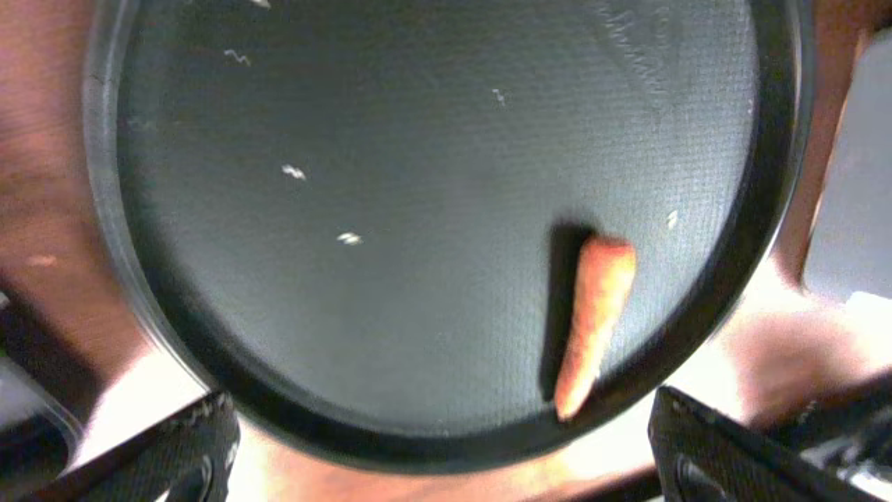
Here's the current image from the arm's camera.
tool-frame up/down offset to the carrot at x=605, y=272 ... 0.047 meters down
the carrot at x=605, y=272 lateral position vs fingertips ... 0.087 meters to the right
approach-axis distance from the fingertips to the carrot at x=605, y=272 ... 0.147 meters
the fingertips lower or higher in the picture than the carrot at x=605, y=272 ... lower
